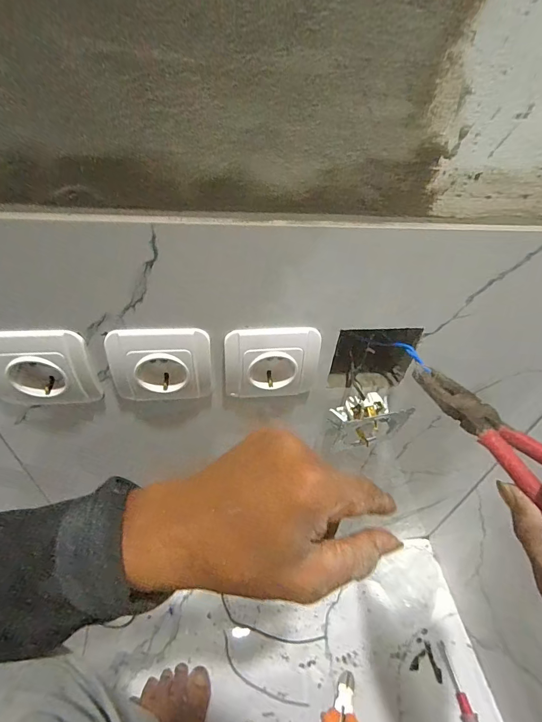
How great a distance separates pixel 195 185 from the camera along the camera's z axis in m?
0.230

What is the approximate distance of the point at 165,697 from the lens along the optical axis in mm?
516

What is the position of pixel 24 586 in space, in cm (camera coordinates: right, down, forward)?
(-15.5, 14.1, 23.6)

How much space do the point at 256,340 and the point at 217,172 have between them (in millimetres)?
124

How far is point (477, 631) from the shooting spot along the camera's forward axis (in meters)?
0.594

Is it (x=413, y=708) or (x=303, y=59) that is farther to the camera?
(x=413, y=708)

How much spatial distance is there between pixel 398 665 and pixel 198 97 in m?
0.748

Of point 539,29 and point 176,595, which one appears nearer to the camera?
point 539,29

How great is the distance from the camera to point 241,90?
20.3 centimetres

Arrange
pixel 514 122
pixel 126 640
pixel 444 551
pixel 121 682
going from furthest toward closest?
pixel 444 551
pixel 126 640
pixel 121 682
pixel 514 122

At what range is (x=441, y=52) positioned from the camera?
20.2cm

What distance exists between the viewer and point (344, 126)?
22.0 centimetres

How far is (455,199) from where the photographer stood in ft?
0.863

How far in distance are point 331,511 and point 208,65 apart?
0.774ft

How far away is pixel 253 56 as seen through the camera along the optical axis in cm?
19.3

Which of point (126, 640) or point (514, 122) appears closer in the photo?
point (514, 122)

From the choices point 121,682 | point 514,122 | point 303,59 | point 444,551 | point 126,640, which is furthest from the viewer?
point 444,551

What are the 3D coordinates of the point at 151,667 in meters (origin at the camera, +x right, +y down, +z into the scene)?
(-0.174, 0.445, 0.546)

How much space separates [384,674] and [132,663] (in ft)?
1.226

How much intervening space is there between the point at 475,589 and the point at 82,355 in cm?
68.6

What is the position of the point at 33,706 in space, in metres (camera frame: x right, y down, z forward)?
(-0.124, 0.181, 0.197)

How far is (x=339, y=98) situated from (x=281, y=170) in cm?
4.8

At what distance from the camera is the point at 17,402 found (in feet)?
1.065
